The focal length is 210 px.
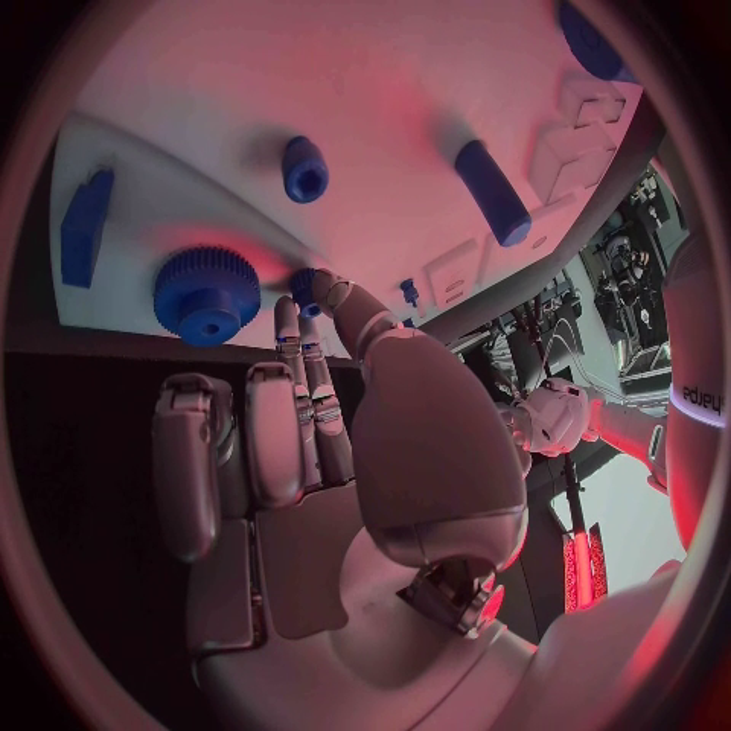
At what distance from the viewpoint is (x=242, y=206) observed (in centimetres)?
6.9

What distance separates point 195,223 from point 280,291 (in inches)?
2.78

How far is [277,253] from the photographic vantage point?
0.333 ft

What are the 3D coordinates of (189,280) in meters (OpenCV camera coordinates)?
(-0.081, -0.032, 0.074)

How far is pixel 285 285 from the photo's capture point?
127mm

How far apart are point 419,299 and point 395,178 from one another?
16.8 centimetres

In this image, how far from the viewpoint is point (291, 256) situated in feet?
0.353

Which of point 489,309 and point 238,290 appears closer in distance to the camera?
point 238,290

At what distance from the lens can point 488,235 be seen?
0.150 meters

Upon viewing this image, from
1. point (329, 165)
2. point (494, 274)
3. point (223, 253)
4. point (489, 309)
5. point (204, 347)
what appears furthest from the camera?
point (489, 309)

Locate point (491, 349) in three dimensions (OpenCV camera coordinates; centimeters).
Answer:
(110.7, -10.8, 151.9)

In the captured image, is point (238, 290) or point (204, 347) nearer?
point (238, 290)

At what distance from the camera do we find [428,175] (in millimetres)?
75

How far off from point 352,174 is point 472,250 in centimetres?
13.7

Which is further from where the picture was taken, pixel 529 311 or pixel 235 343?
pixel 529 311

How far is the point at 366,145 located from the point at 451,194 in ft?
0.193

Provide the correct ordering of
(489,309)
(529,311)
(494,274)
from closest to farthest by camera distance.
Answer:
(494,274), (489,309), (529,311)

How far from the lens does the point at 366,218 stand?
3.54 inches

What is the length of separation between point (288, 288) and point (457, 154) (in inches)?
4.59

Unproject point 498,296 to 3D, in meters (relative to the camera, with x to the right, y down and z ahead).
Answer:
(0.294, -0.118, 0.366)

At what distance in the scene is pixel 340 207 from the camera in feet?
0.256

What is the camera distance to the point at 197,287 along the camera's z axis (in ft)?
0.259

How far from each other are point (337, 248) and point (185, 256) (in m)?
0.076
